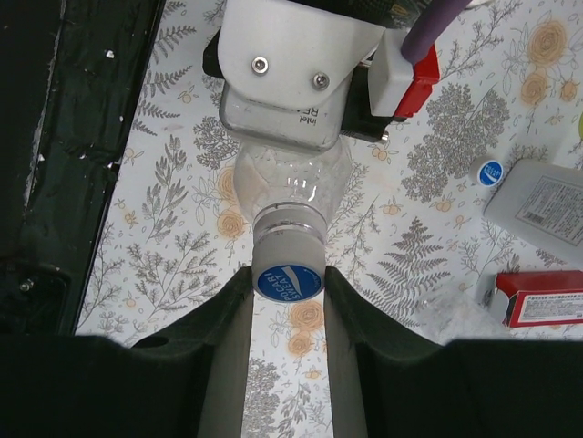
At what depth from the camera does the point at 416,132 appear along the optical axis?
355 mm

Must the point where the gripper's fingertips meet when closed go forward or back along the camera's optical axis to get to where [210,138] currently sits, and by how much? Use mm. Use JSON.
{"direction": "forward", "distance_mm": 182}

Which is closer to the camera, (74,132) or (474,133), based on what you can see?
(74,132)

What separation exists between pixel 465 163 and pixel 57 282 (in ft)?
1.443

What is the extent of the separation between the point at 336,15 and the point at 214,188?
0.254 meters

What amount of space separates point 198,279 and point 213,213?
7.6 centimetres

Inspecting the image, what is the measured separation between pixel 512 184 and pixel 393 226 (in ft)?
0.419

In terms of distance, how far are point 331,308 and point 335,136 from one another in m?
0.060

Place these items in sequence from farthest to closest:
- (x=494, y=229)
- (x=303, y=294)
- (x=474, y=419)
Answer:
(x=494, y=229)
(x=303, y=294)
(x=474, y=419)

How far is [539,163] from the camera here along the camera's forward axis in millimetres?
348

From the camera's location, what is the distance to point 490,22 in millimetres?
327

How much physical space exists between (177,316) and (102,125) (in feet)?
0.682

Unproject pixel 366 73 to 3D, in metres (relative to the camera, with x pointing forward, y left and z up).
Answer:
(0.120, -0.025, 0.050)

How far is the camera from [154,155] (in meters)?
0.330

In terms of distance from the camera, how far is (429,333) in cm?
44.5

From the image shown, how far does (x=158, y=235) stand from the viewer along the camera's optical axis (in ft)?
1.173

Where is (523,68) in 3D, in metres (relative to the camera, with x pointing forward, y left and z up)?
(0.346, -0.226, 0.150)

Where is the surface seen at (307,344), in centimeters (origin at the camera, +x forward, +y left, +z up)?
(42.8, -1.9, -14.5)

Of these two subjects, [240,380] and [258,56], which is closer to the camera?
[240,380]

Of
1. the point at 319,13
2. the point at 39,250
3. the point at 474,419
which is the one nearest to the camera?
the point at 474,419

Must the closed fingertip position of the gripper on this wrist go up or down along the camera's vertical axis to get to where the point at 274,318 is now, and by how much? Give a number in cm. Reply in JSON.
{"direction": "down", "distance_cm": 8.9}

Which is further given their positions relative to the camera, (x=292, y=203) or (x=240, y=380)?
(x=292, y=203)

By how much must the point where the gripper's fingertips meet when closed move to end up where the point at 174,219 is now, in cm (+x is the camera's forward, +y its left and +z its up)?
(20.5, 11.5, 2.3)

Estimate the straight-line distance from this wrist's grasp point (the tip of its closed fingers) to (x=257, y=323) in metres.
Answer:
0.279

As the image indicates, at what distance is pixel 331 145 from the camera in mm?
123

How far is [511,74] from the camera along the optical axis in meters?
0.346

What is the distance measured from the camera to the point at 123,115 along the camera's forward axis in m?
0.318
